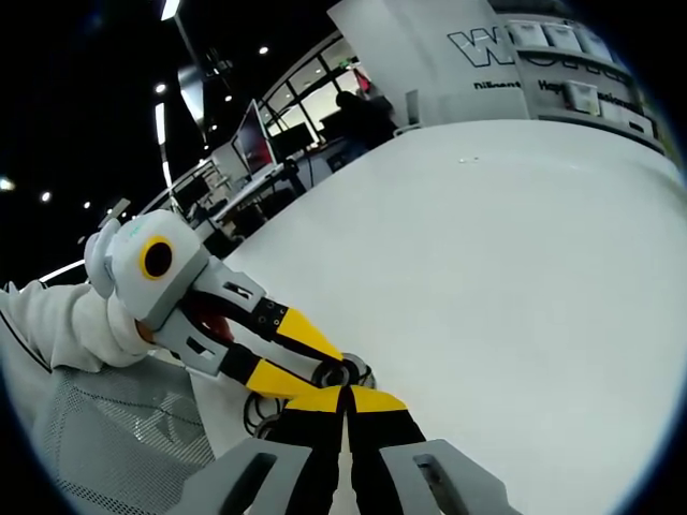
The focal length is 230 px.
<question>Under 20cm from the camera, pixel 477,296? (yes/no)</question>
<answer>yes</answer>
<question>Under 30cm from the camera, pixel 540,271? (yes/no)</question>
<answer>yes</answer>
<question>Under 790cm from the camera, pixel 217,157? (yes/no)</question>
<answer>yes</answer>
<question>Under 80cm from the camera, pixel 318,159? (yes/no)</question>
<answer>no</answer>
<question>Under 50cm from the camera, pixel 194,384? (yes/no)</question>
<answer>yes</answer>
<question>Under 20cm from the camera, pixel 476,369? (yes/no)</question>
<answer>yes</answer>
